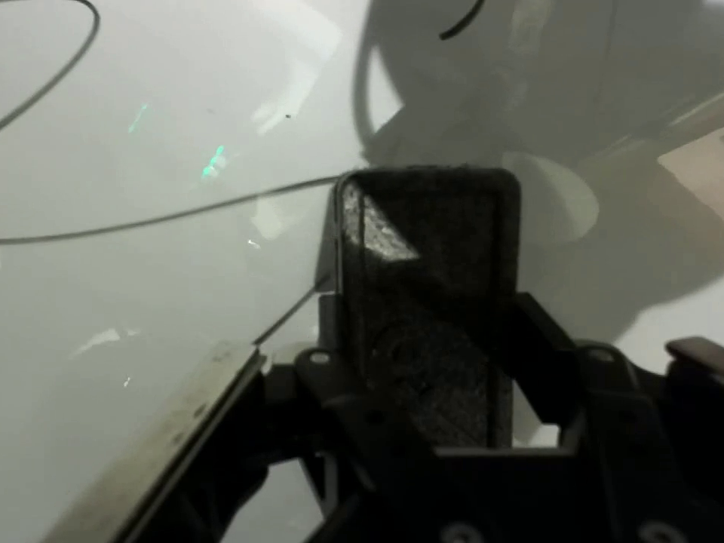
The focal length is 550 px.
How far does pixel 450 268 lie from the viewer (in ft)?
0.454

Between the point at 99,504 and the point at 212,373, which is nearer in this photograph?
the point at 99,504

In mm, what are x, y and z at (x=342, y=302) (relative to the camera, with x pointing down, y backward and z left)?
(9, -153, 6)

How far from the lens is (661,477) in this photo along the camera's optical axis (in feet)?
0.274

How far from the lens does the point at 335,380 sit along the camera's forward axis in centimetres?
11.3

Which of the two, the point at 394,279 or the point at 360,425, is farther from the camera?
the point at 394,279

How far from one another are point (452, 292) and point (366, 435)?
0.057 m

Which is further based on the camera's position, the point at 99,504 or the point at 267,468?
the point at 267,468

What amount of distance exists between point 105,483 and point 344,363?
5.3 cm

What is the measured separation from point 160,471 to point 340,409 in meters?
0.031

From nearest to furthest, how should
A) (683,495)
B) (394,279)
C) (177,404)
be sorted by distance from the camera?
(683,495), (177,404), (394,279)

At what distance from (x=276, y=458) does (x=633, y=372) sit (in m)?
0.079

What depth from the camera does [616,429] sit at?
0.312 ft

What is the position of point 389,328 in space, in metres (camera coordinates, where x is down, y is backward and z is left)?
(0.014, -0.137, -0.007)

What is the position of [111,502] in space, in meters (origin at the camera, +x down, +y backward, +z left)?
(0.034, -0.080, 0.037)

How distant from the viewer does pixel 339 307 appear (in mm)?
152

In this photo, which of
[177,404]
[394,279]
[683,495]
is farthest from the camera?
[394,279]

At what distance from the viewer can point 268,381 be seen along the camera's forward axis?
0.122 meters

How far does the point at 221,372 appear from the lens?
0.113 metres

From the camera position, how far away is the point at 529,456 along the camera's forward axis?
0.323 feet

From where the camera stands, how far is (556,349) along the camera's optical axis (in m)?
0.134
